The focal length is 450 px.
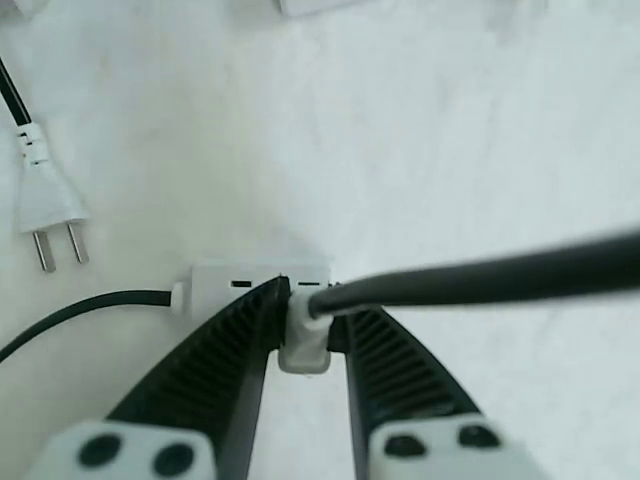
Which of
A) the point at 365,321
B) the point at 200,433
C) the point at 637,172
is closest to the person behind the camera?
the point at 200,433

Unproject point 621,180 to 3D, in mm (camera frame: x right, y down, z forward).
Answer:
(112, -19, 166)

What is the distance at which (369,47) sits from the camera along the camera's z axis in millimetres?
177

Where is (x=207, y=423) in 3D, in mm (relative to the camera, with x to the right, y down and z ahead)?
(-19, 34, 81)

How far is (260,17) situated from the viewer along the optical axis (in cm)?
18.0

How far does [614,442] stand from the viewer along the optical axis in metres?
0.157

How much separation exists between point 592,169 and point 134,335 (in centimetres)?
17.9

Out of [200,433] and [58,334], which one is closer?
[200,433]

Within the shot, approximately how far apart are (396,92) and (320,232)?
6.1 centimetres

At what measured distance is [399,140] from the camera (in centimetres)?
17.2

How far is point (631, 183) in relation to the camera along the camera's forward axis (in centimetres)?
16.6

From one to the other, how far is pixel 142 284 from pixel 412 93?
0.125m

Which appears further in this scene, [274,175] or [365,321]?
[274,175]

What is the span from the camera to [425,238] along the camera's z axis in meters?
0.168

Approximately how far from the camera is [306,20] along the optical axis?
0.178 metres

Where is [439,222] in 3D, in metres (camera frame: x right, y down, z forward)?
(0.046, -0.004, 0.168)

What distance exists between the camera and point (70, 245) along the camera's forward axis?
0.565 ft

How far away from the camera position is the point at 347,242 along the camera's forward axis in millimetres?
169

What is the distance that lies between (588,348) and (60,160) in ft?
0.679

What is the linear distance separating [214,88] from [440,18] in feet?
0.301

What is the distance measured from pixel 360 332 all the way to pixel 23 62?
176 millimetres

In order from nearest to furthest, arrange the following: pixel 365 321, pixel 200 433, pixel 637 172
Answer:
pixel 200 433, pixel 365 321, pixel 637 172
